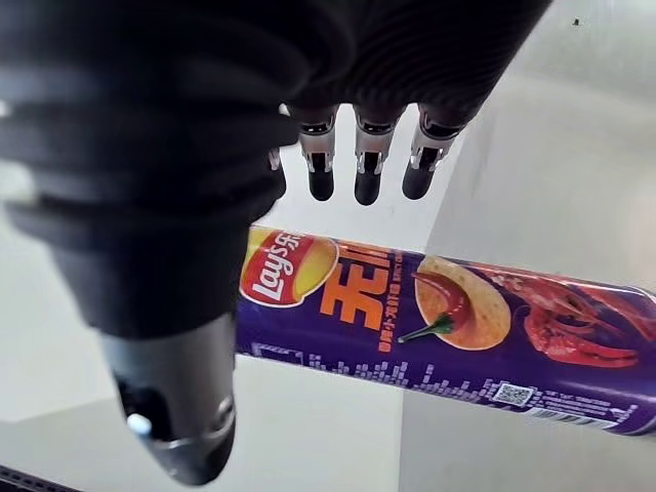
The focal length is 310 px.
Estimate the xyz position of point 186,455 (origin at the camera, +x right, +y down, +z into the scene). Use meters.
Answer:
(-0.032, 0.048, 0.075)

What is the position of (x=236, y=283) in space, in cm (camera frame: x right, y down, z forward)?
(-1.8, 0.6, 6.8)

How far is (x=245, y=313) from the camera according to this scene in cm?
13.7

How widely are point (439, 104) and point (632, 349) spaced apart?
0.134 meters

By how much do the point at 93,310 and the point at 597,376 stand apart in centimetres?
17.4

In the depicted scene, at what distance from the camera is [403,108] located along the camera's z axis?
0.115m

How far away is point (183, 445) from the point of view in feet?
0.241

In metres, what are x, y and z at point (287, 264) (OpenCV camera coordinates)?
(-0.015, 0.003, 0.142)

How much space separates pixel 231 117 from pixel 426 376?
0.124m

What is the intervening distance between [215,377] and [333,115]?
0.107m

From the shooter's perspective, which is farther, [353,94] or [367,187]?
[367,187]

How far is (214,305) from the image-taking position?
6.5 centimetres

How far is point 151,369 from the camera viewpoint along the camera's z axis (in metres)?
0.064

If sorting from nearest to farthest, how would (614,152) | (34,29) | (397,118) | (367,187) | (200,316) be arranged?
1. (34,29)
2. (200,316)
3. (397,118)
4. (367,187)
5. (614,152)

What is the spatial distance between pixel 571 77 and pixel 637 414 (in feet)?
1.306

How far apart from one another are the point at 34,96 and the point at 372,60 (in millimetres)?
64

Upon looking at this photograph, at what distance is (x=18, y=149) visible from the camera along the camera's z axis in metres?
0.044

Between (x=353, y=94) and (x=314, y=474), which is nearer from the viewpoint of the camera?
(x=353, y=94)

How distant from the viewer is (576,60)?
1.172ft

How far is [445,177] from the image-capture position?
15.83 inches

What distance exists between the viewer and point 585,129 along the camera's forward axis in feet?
1.166

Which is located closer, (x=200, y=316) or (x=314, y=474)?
(x=200, y=316)

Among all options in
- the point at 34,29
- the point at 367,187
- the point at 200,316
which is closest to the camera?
the point at 34,29
